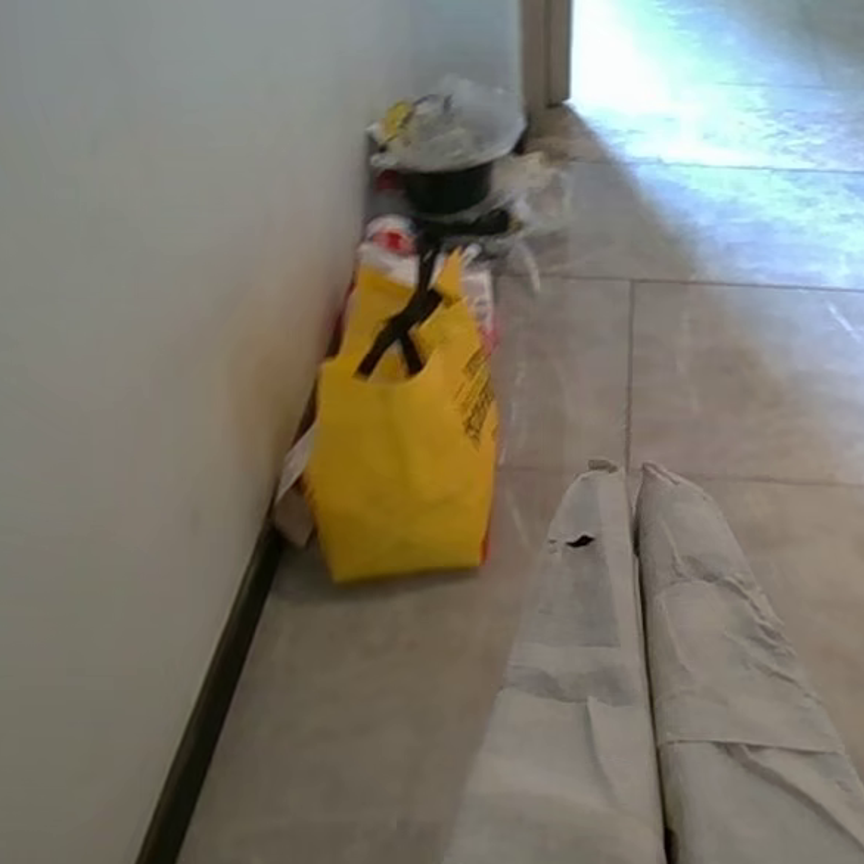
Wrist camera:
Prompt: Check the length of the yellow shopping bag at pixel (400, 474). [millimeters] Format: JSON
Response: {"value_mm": 296}

